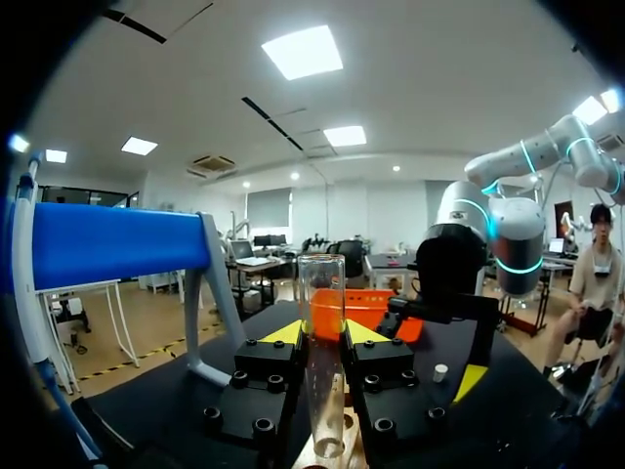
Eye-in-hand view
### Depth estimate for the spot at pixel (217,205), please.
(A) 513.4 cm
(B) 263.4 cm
(A) 513.4 cm

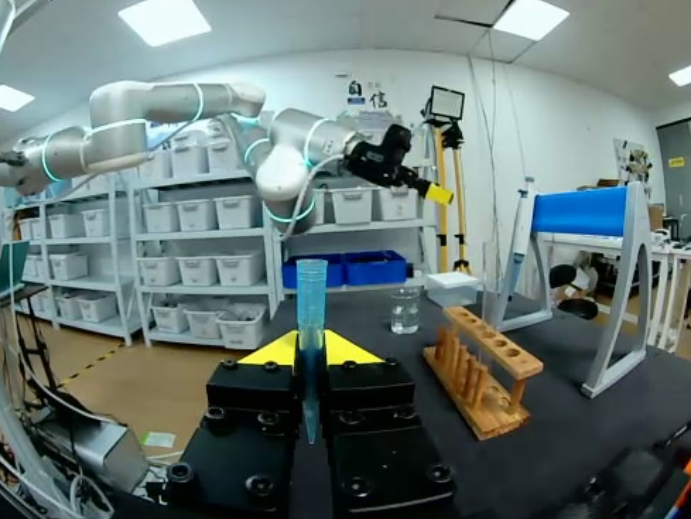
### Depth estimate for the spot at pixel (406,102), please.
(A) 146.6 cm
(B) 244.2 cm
(B) 244.2 cm

